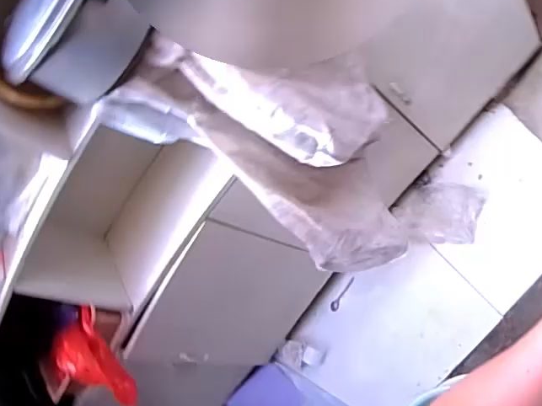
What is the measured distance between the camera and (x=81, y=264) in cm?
132.7

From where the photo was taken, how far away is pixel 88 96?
0.89m

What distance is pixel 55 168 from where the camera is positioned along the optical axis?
974 mm

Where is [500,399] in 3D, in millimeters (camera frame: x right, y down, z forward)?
(169, 158, 359)

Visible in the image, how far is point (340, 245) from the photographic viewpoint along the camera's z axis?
1.24 m

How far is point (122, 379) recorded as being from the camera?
4.016 ft

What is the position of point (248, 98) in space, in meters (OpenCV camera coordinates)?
(-0.046, -0.179, 0.910)

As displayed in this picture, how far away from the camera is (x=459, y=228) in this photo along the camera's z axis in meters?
1.50

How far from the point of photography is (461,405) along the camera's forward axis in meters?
0.38

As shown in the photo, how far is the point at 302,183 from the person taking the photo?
113.0 cm

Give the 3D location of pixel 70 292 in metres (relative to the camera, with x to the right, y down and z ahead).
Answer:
(-0.536, 0.215, 1.251)

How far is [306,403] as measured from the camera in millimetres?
1697
